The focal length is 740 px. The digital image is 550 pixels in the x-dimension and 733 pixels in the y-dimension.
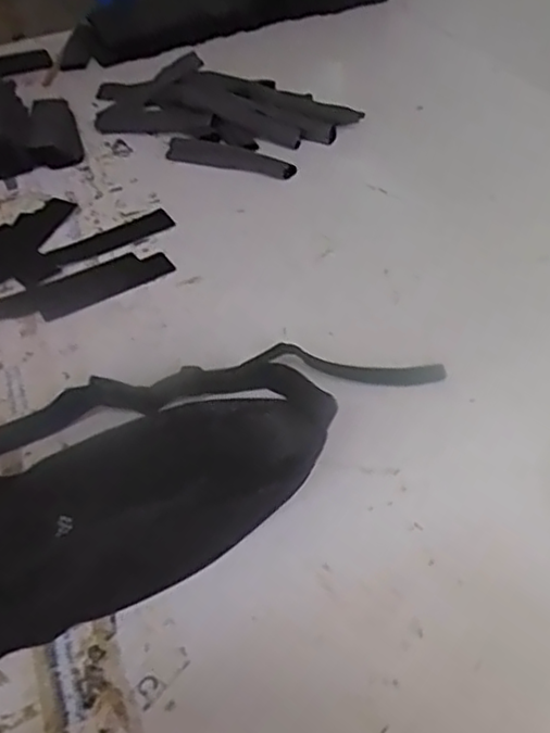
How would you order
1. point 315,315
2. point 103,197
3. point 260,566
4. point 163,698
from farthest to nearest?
point 103,197
point 315,315
point 260,566
point 163,698

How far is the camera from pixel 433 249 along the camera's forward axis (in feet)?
2.65

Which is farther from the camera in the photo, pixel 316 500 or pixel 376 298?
pixel 376 298

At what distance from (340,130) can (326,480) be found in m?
0.62

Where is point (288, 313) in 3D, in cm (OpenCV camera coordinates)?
(1.4, -5.4, 73.9)

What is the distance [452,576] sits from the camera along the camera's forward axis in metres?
0.53

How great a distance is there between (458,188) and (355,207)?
5.39 inches

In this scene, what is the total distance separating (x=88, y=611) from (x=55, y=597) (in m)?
0.03

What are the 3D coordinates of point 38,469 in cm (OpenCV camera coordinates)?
(-17.9, 7.8, 57.3)

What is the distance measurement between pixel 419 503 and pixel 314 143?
23.82 inches

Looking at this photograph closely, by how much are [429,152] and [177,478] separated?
64.5cm

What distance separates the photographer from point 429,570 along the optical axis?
20.88 inches

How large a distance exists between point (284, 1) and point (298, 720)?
130.8 centimetres

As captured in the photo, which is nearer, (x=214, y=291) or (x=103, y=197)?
(x=214, y=291)

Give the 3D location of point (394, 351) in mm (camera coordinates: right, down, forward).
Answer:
(113, -15, 693)

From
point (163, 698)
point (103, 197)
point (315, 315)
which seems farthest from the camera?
point (103, 197)

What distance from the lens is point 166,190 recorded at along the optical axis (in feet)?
3.26

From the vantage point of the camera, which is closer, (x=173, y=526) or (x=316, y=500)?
(x=173, y=526)

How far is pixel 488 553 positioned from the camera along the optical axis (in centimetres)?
53.6

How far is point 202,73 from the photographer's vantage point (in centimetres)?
114.9

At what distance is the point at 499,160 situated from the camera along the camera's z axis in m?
0.95

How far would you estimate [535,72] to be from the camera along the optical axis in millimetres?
1122

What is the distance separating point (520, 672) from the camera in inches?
18.67
